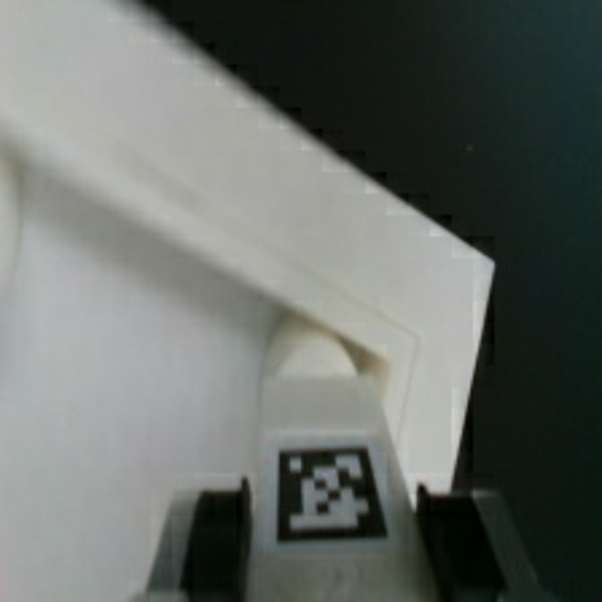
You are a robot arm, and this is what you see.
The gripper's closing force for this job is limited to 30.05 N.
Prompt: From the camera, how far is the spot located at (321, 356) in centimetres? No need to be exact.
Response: 13 centimeters

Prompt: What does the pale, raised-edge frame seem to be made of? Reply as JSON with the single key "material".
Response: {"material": "plastic"}

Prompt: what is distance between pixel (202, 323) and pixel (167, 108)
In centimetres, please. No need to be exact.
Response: 5 centimeters

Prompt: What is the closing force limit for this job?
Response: 30.05 N

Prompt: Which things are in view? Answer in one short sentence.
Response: There is a white panel with a raised rim, a white part bearing a square black-and-white marker, two gripper fingers and a dark background.

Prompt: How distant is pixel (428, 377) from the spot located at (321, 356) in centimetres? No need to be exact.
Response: 3 centimeters

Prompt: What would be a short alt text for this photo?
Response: Gripper holding a tagged part near a white corner

